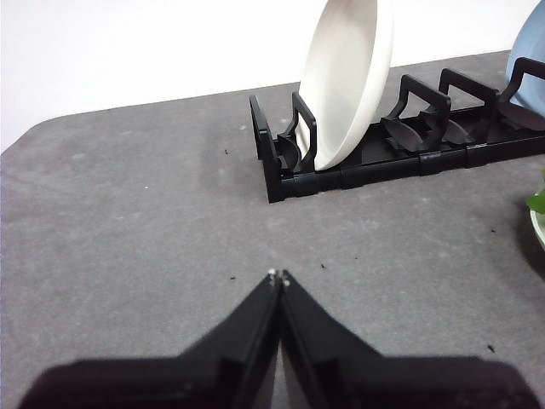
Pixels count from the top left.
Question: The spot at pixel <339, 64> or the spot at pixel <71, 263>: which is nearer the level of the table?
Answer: the spot at pixel <71, 263>

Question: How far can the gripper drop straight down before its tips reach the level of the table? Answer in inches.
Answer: around 4.7 inches

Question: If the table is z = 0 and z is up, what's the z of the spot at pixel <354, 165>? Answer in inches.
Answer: around 0.8 inches

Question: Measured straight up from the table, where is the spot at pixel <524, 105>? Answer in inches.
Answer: around 0.9 inches

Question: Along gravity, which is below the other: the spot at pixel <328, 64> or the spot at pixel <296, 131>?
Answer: the spot at pixel <296, 131>

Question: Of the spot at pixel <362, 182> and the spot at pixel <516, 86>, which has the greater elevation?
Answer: the spot at pixel <516, 86>

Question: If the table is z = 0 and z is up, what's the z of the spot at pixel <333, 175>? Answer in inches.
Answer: around 0.6 inches

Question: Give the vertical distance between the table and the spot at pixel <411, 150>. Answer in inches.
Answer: around 0.7 inches

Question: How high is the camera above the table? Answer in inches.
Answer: around 8.4 inches

